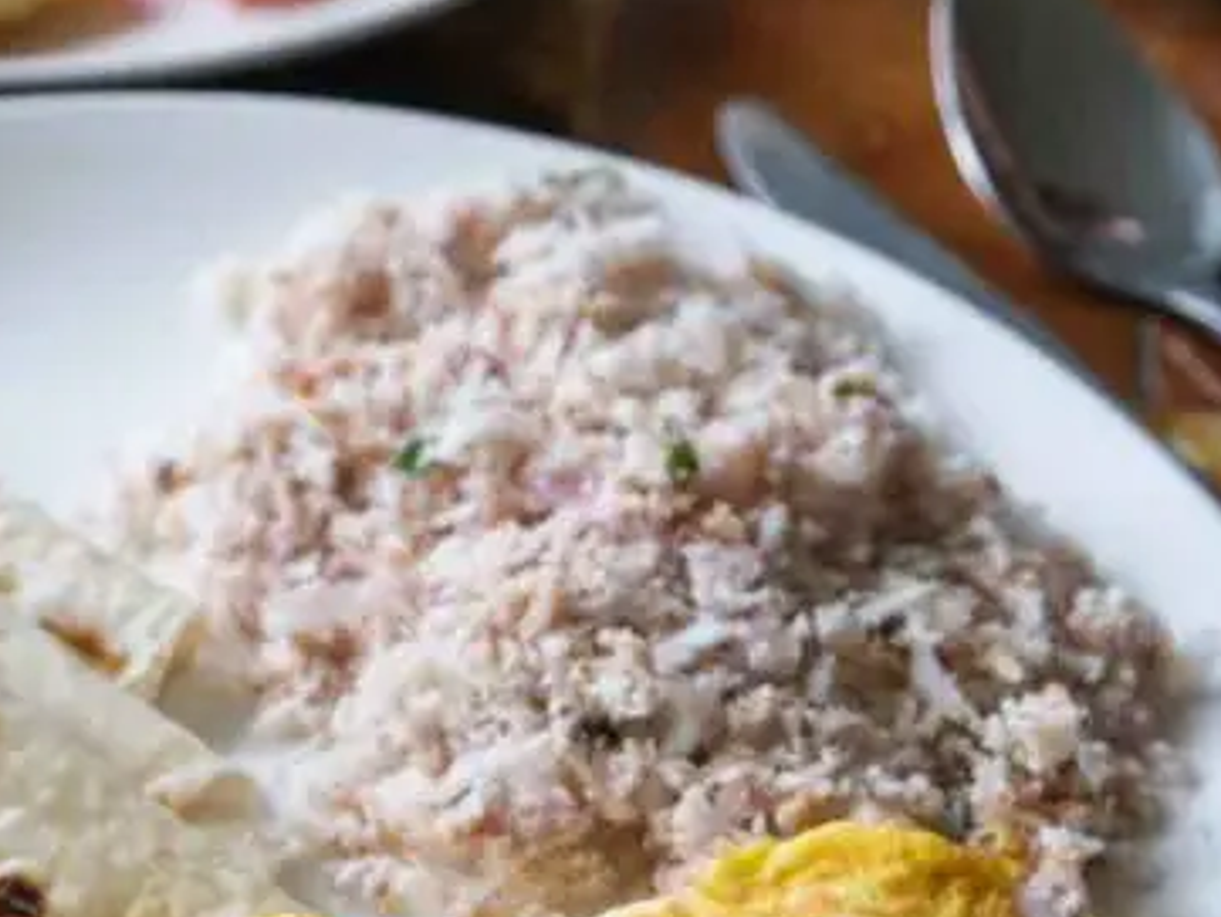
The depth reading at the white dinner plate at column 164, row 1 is 65.4 cm.
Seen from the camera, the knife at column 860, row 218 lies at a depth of 59.7 cm.
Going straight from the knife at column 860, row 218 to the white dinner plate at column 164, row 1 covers 12.7 cm.
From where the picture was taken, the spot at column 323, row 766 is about 50.5 cm away.
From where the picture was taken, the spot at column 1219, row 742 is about 49.8 cm away.
